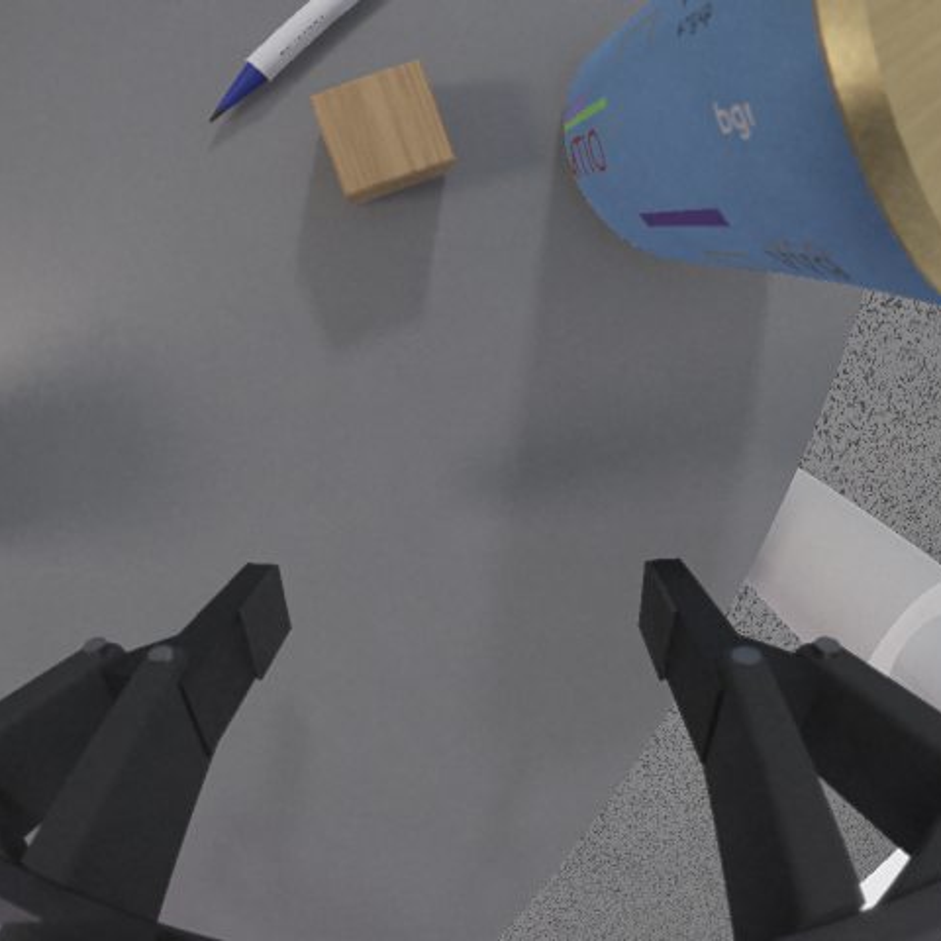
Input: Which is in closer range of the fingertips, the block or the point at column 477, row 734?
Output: block
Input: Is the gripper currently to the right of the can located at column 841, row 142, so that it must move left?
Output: no
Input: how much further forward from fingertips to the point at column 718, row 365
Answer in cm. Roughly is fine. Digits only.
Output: 7
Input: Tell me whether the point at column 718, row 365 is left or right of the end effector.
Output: right
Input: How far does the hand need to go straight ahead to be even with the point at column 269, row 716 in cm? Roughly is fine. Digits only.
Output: 5
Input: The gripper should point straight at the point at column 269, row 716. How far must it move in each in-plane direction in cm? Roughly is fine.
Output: 8 left and 9 down
